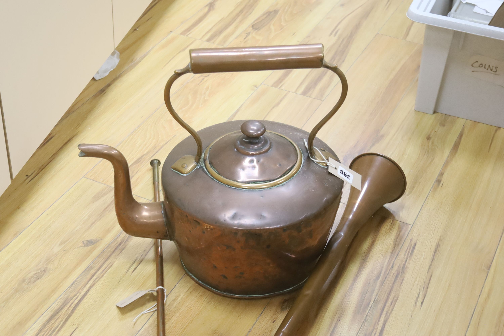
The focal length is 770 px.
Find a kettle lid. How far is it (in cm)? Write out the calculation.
Location: (253, 158)
Edges: (203, 159), (301, 156)
Apparent size = √((301 − 203)² + (159 − 156)²) = 98 px
Actual size ≈ 11.9 cm
Distance from the camera = focal length × actual size / apparent size = 770 × 11.9 / 98 = 93.5 cm
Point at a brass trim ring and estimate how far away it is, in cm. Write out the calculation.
Location: (253, 185)
Edges: (206, 169), (300, 167)
Apparent size = √((300 − 206)² + (169 − 167)²) = 94 px
Actual size ≈ 11.3 cm
Distance from the camera = focal length × actual size / apparent size = 770 × 11.3 / 94 = 92.6 cm
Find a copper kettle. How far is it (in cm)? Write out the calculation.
Location: (239, 187)
Edges: (217, 292), (271, 46)
Apparent size = √((271 − 217)² + (292 − 46)²) = 252 px
Actual size ≈ 30.5 cm
Distance from the camera = focal length × actual size / apparent size = 770 × 30.5 / 252 = 93.2 cm
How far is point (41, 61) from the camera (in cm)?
117.1
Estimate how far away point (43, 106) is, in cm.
120.6
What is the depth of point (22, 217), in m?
1.135
